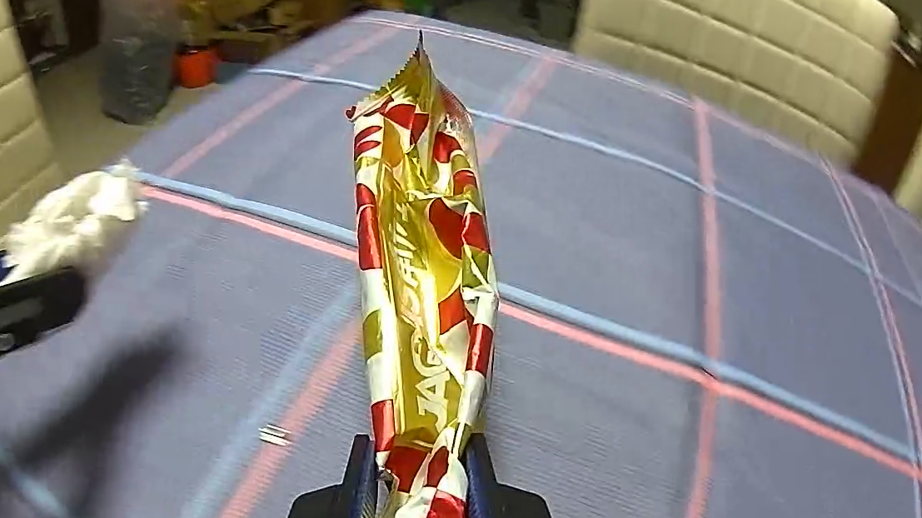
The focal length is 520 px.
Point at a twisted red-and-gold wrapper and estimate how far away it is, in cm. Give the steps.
Position in the image: (427, 273)
Endpoints: (366, 355), (491, 352)
Apparent span = sqrt((491 - 366)**2 + (355 - 352)**2) = 125 px
Physical span ~ 2.8 cm
Depth = focal length * physical span / apparent span = 520 * 2.8 / 125 = 11.6 cm
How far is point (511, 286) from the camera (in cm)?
22.7
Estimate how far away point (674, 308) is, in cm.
22.6
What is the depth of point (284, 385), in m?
0.187
